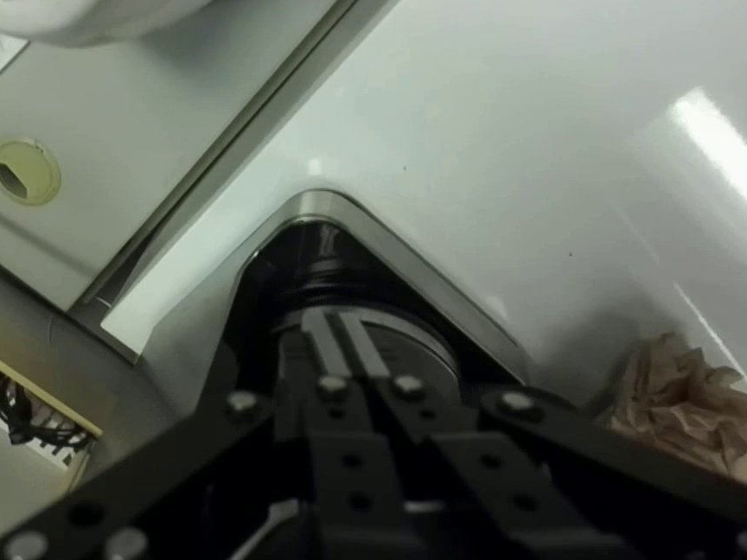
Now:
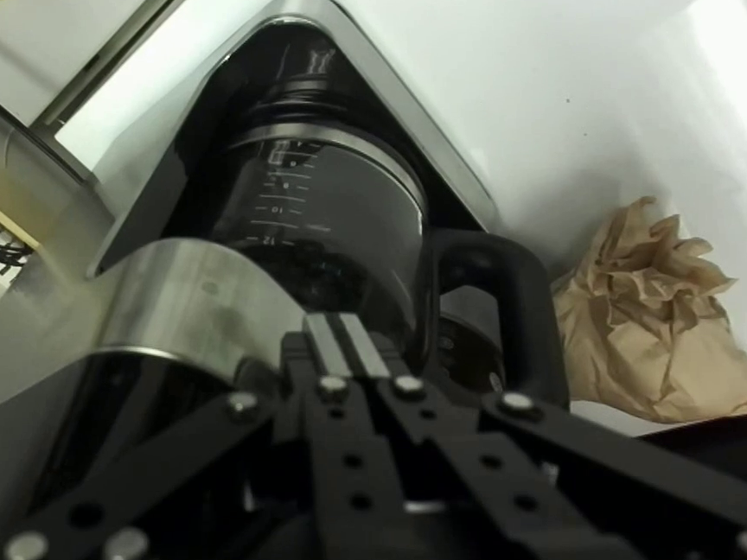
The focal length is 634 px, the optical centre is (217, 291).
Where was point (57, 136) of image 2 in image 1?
[103, 323]
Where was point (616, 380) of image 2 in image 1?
hidden
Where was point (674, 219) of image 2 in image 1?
[697, 351]
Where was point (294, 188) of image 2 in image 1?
hidden
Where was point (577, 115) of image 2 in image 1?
[582, 264]
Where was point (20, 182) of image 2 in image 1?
[67, 365]
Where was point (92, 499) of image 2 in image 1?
on the gripper
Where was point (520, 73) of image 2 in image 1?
[521, 234]
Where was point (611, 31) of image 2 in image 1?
[598, 193]
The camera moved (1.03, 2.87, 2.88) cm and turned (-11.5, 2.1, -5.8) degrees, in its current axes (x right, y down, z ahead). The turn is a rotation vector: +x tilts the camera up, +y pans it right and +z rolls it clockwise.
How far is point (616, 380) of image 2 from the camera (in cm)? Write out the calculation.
In image 1: hidden, so can't triangulate
Depth ~ 41.4 cm
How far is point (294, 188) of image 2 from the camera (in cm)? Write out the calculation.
In image 1: hidden, so can't triangulate
Depth ~ 29.5 cm
